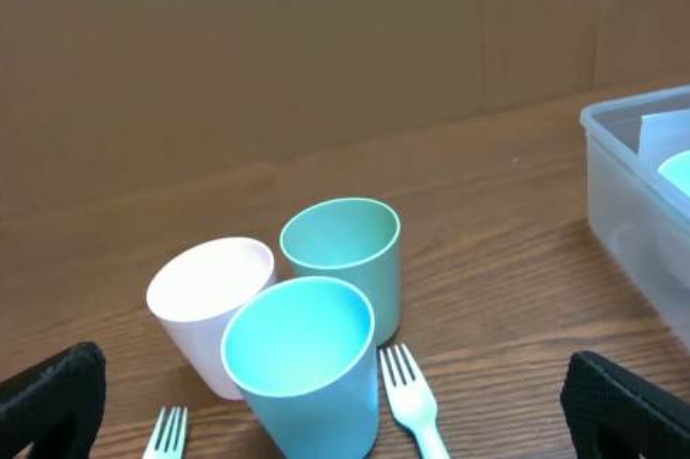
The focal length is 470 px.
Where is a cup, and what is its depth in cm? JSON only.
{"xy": [208, 281], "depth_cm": 30.2}
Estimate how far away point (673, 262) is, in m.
0.259
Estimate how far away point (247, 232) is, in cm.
47.3
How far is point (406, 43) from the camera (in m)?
0.560
